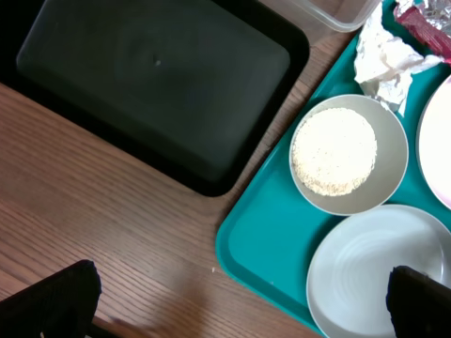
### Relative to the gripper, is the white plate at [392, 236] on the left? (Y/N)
N.

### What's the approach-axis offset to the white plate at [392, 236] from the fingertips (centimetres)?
Still 21.7 cm.

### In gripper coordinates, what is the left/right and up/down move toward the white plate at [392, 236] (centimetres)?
It's 17.5 cm to the right and 15.6 cm down.

